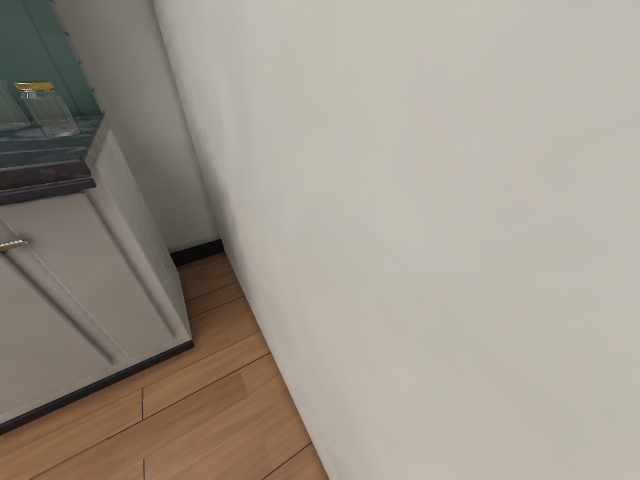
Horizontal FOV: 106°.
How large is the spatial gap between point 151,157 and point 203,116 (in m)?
0.696

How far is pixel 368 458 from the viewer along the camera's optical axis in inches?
15.56

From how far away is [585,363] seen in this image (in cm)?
10.5

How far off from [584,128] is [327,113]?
16.7cm

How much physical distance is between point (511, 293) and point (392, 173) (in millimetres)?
97

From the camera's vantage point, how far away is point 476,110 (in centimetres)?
11.2

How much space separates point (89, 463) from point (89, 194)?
912 millimetres

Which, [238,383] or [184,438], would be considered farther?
[238,383]

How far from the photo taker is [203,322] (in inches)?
49.64

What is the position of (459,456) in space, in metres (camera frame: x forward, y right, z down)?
(0.197, 0.114, 0.176)

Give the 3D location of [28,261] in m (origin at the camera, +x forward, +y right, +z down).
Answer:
(0.663, -0.799, 0.059)

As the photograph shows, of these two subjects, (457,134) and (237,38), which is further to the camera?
(237,38)

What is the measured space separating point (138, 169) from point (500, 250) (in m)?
1.561

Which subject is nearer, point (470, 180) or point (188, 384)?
point (470, 180)

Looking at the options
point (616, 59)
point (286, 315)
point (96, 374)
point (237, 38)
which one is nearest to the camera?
point (616, 59)

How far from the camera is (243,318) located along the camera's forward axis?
1284 mm

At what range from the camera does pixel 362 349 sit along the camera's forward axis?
291 mm

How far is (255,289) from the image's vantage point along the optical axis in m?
0.947

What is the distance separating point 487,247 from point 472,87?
77mm

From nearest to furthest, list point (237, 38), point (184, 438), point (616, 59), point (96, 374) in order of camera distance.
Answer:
1. point (616, 59)
2. point (237, 38)
3. point (184, 438)
4. point (96, 374)

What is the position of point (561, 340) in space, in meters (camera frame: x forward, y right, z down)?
(0.111, 0.110, 0.046)

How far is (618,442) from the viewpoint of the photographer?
0.104 meters

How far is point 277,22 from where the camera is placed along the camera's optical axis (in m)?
0.233
